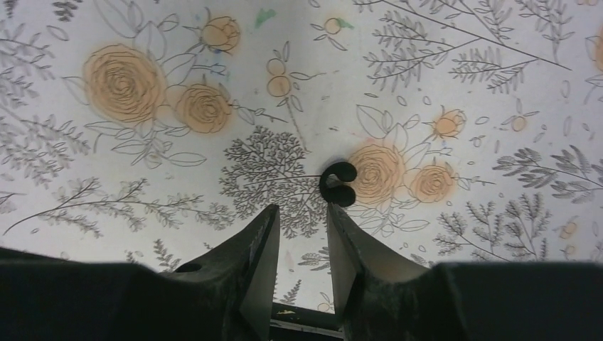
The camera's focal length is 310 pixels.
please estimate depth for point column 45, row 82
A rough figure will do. Roughly 15 cm from the viewpoint.
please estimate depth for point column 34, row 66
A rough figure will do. Roughly 15 cm from the viewpoint.
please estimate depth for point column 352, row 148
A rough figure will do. Roughly 18 cm from the viewpoint.
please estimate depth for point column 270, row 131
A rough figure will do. Roughly 18 cm from the viewpoint.
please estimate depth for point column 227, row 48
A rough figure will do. Roughly 16 cm from the viewpoint.
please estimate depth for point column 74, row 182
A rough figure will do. Roughly 17 cm from the viewpoint.
